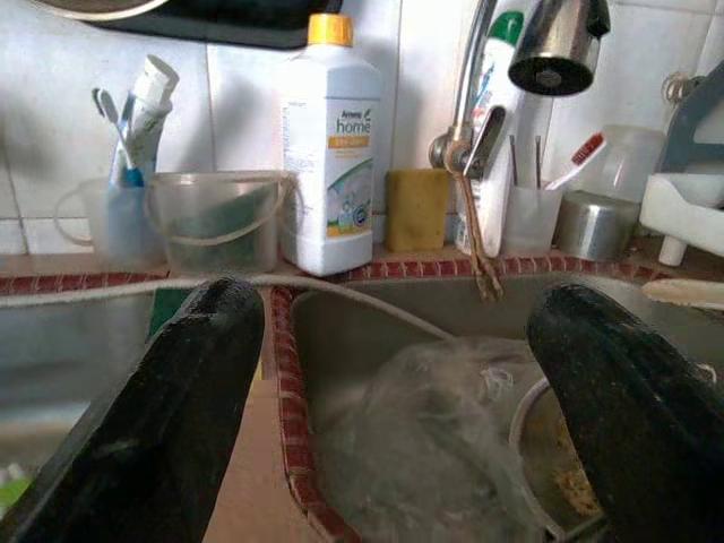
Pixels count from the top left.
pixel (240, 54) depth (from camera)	17.2 inches.
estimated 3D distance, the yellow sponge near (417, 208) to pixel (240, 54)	9.2 inches.
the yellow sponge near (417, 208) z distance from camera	19.6 inches.
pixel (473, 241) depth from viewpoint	19.5 inches.
